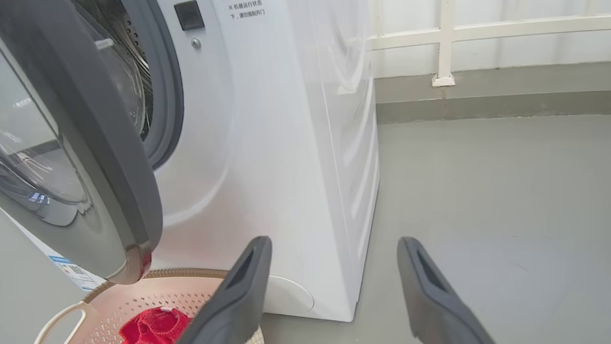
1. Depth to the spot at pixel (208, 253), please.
43.4 centimeters.
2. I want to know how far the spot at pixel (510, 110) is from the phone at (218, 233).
Not found.
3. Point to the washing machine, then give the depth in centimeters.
(299, 156), 30.0 centimeters
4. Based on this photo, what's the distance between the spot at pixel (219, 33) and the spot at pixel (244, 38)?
3.4 centimeters.
